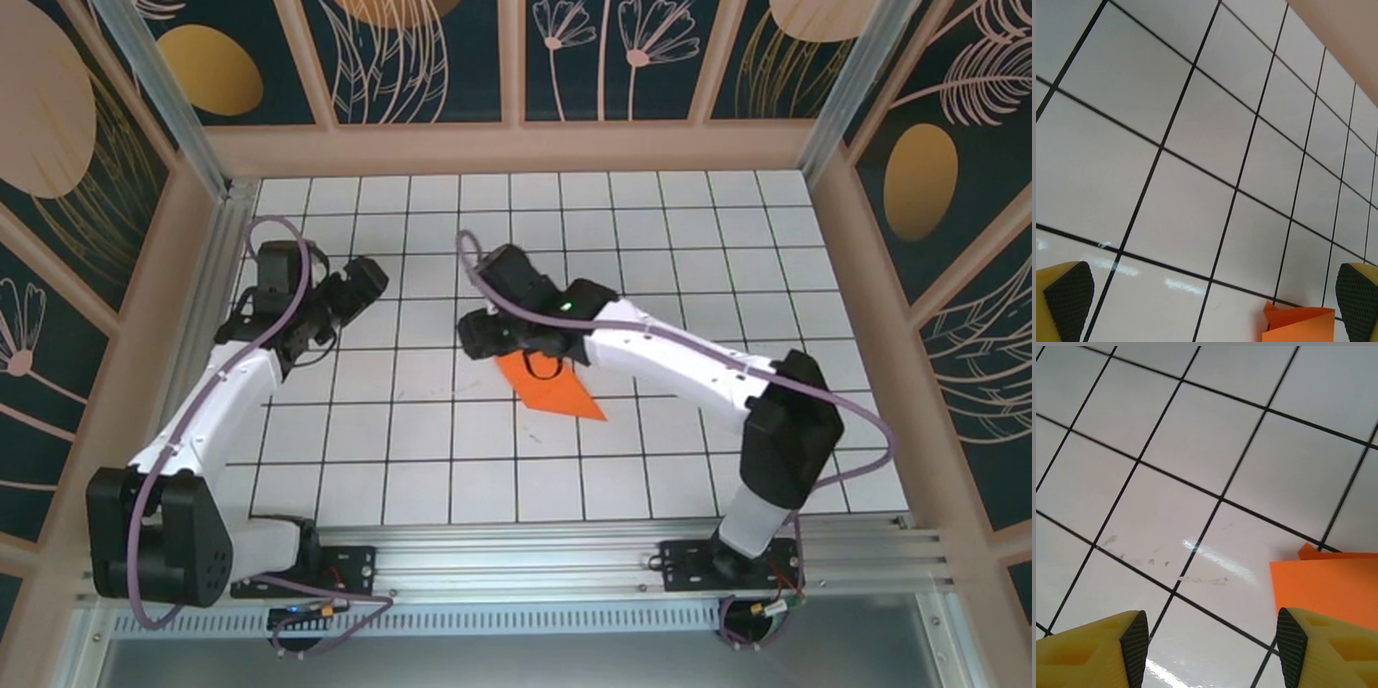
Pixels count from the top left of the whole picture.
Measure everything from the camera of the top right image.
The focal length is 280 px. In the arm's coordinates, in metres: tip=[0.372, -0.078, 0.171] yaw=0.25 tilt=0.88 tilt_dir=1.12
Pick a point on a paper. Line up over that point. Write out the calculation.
Paper: at (1299, 325)
Spot straight below the gripper: (1086, 243)
Offset right in the image ≈ 0.217 m
Offset up in the image ≈ -0.096 m
Image right, in the arm's axes = (cos(yaw), sin(yaw)) = (cos(0.25), sin(0.25)) = (0.969, 0.247)
Image up, in the arm's axes = (-sin(yaw), cos(yaw)) = (-0.247, 0.969)
Move = offset right × image right + offset up × image up = 0.217 × (0.969, 0.247) + (-0.096) × (-0.247, 0.969) = (0.234, -0.039) m
New position = tip + move = (0.372, -0.078) + (0.234, -0.039) = (0.606, -0.117) m
Distance to move = √(0.234² + (-0.039)²) = 0.237 m
Lined up already (within 0.02 m)? 0.237 ≥ 0.02, so no
